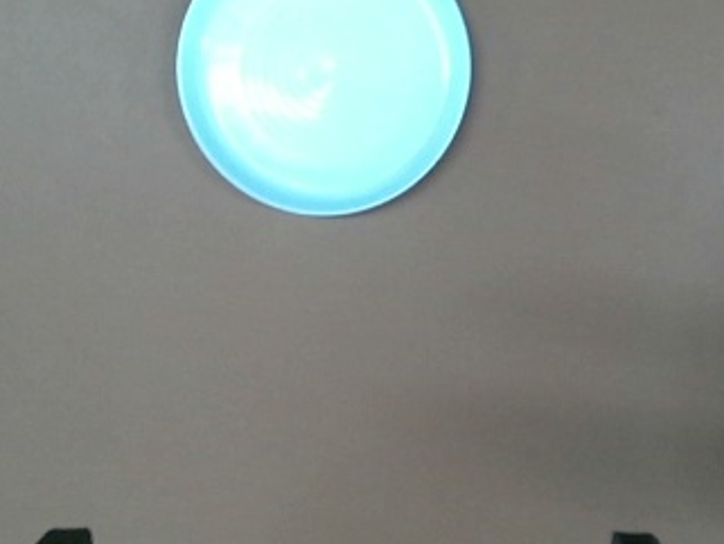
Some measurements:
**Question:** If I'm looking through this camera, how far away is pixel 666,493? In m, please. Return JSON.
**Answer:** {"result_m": 0.589}

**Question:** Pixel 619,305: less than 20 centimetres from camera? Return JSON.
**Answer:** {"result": false}

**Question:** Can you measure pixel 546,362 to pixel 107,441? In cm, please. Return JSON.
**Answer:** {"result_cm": 30.1}

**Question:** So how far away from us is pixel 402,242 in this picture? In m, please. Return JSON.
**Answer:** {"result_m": 0.578}

